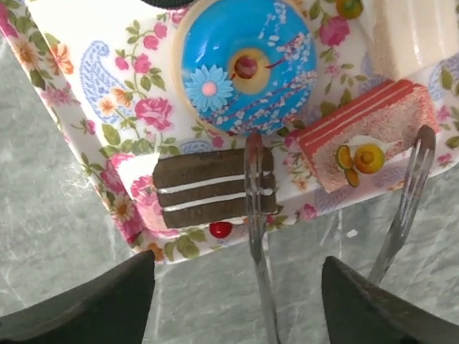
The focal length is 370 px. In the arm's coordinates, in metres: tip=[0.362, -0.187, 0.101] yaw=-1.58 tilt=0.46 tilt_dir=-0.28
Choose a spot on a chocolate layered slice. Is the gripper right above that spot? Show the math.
Chocolate layered slice: pixel (214, 184)
Spot straight below the gripper: (228, 204)
Gap right in the image ≈ -0.007 m
Gap up in the image ≈ 0.012 m
Image right, in the arm's axes = (cos(yaw), sin(yaw)) = (cos(-1.58), sin(-1.58)) = (-0.009, -1.000)
Image up, in the arm's axes = (-sin(yaw), cos(yaw)) = (1.000, -0.009)
Move = gap right × image right + gap up × image up = -0.007 × (-0.009, -1.000) + 0.012 × (1.000, -0.009) = (0.012, 0.007) m
New position = tip + move = (0.362, -0.187) + (0.012, 0.007) = (0.374, -0.180) m
Length of the move = √(0.012² + 0.007²) = 0.014 m
Lined up (within 0.02 m)? 0.014 < 0.02, so yes
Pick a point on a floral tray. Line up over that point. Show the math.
Floral tray: pixel (93, 73)
Spot straight below the gripper: (228, 204)
Gap right in the image ≈ -0.067 m
Gap up in the image ≈ 0.065 m
Image right, in the arm's axes = (cos(yaw), sin(yaw)) = (cos(-1.58), sin(-1.58)) = (-0.009, -1.000)
Image up, in the arm's axes = (-sin(yaw), cos(yaw)) = (1.000, -0.009)
Move = gap right × image right + gap up × image up = -0.067 × (-0.009, -1.000) + 0.065 × (1.000, -0.009) = (0.066, 0.066) m
New position = tip + move = (0.362, -0.187) + (0.066, 0.066) = (0.428, -0.121) m
Length of the move = √(0.066² + 0.066²) = 0.093 m
Lined up before the move (within 0.02 m)? 0.093 ≥ 0.02, so no
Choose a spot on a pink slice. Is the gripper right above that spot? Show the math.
Pink slice: pixel (367, 139)
Spot straight below the gripper: (228, 204)
Gap right in the image ≈ 0.068 m
Gap up in the image ≈ 0.038 m
Image right, in the arm's axes = (cos(yaw), sin(yaw)) = (cos(-1.58), sin(-1.58)) = (-0.009, -1.000)
Image up, in the arm's axes = (-sin(yaw), cos(yaw)) = (1.000, -0.009)
Move = gap right × image right + gap up × image up = 0.068 × (-0.009, -1.000) + 0.038 × (1.000, -0.009) = (0.037, -0.068) m
New position = tip + move = (0.362, -0.187) + (0.037, -0.068) = (0.399, -0.255) m
Length of the move = √(0.037² + (-0.068)²) = 0.077 m
Lined up (within 0.02 m)? 0.077 ≥ 0.02, so no
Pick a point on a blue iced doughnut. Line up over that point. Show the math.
Blue iced doughnut: pixel (244, 69)
Spot straight below the gripper: (228, 204)
Gap right in the image ≈ 0.007 m
Gap up in the image ≈ 0.069 m
Image right, in the arm's axes = (cos(yaw), sin(yaw)) = (cos(-1.58), sin(-1.58)) = (-0.009, -1.000)
Image up, in the arm's axes = (-sin(yaw), cos(yaw)) = (1.000, -0.009)
Move = gap right × image right + gap up × image up = 0.007 × (-0.009, -1.000) + 0.069 × (1.000, -0.009) = (0.069, -0.008) m
New position = tip + move = (0.362, -0.187) + (0.069, -0.008) = (0.431, -0.195) m
Length of the move = √(0.069² + (-0.008)²) = 0.069 m
Lined up before the move (within 0.02 m)? 0.069 ≥ 0.02, so no
